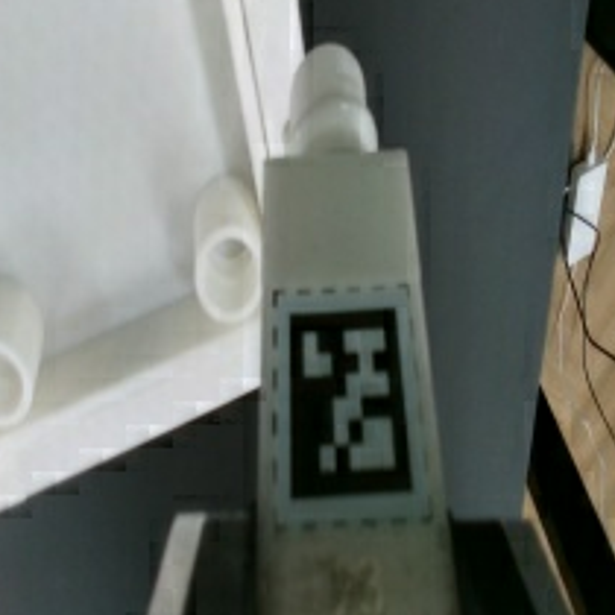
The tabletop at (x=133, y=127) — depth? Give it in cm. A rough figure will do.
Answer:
21 cm
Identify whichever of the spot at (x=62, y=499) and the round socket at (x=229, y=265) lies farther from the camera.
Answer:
The spot at (x=62, y=499)
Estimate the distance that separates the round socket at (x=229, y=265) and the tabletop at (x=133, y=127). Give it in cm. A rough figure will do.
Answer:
6 cm
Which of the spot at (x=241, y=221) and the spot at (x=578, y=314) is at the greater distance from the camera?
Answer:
The spot at (x=578, y=314)
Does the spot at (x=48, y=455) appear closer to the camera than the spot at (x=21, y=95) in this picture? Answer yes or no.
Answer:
No
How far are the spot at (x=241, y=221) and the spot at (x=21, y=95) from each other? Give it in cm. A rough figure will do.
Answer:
10 cm
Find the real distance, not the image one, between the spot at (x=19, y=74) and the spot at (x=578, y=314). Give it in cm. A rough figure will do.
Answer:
160 cm
